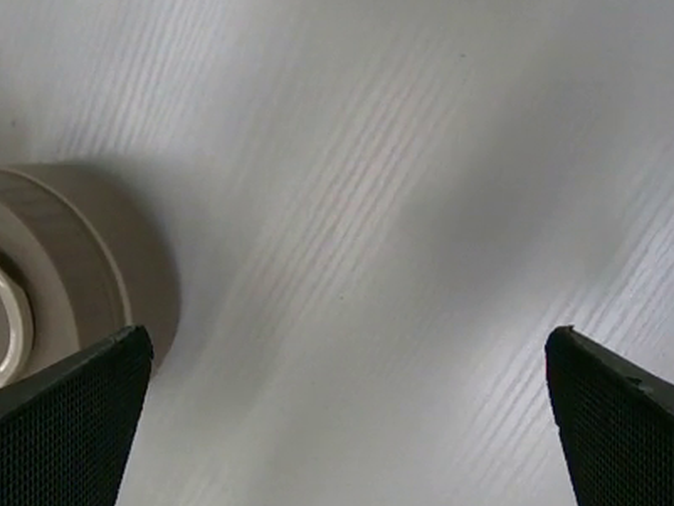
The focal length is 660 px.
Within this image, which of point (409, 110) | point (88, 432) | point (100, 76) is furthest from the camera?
point (100, 76)

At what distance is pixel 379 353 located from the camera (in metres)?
0.27

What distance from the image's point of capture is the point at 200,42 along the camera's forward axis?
261mm

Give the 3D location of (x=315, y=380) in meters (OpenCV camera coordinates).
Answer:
(-0.009, 0.053, 0.277)

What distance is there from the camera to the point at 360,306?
26.4 cm

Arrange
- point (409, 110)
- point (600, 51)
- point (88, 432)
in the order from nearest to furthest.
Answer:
point (88, 432) < point (600, 51) < point (409, 110)

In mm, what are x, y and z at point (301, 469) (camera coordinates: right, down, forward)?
(-15, 94, 288)

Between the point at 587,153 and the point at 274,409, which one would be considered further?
the point at 274,409

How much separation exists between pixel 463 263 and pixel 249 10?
0.413ft

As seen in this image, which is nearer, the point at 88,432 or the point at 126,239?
the point at 88,432

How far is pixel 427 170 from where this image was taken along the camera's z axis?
244mm

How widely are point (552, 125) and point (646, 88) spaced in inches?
1.28

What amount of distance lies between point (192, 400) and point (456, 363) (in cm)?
12.0

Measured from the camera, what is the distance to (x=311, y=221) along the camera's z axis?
0.26m

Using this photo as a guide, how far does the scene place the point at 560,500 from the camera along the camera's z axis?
0.839 feet

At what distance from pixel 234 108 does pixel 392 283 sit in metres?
0.09

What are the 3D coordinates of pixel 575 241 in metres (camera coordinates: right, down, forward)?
(0.086, -0.004, 0.234)

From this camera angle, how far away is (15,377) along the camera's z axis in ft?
0.80

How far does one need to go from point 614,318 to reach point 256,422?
155mm

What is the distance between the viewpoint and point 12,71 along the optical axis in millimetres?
289

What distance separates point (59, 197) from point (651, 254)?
0.21m

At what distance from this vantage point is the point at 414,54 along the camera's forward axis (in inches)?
9.33

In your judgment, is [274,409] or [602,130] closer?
[602,130]
